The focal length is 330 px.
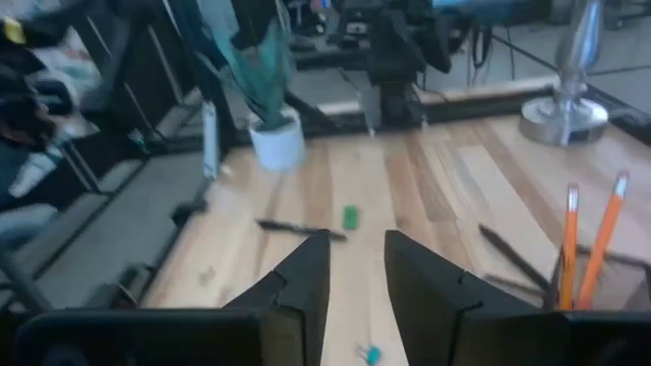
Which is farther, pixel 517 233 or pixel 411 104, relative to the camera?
pixel 411 104

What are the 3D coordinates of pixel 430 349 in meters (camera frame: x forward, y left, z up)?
(0.071, -0.023, -0.035)

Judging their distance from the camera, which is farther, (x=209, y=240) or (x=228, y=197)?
(x=228, y=197)

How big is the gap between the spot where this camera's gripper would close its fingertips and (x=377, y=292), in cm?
28.1

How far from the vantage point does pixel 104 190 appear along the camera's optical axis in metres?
2.38

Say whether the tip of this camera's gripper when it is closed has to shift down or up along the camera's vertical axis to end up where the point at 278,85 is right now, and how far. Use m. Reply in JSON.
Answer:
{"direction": "up", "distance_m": 0.183}

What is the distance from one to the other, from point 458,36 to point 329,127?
317 mm

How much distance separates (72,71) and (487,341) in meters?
3.01

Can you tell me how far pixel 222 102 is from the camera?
67.5 cm

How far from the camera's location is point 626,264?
34.7cm

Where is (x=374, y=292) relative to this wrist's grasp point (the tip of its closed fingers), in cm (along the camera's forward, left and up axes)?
(25.9, -4.3, -10.1)

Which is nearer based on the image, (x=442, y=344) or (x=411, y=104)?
(x=442, y=344)

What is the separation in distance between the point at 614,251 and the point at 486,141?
10.95 inches

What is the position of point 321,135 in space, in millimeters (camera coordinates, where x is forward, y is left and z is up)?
(709, 10, 106)

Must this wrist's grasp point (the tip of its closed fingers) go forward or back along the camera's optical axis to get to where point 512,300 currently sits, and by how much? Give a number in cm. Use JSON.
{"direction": "back", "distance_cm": 4.6}

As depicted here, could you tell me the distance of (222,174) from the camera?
0.64 m

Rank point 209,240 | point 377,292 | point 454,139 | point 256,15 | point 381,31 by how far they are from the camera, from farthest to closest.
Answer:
1. point 454,139
2. point 256,15
3. point 209,240
4. point 381,31
5. point 377,292

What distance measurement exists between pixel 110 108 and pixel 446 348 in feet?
2.60

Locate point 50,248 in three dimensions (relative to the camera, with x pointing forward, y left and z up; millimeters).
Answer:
(1929, 1627, -373)

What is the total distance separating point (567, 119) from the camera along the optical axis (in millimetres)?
541

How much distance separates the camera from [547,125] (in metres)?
0.55

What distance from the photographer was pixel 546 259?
1.210ft

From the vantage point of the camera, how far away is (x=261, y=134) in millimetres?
583

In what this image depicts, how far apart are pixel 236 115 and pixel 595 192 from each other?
2.162 ft

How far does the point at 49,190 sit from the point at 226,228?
7.360 ft

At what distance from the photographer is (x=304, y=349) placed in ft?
0.20

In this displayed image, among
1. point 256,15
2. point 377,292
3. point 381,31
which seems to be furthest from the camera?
point 256,15
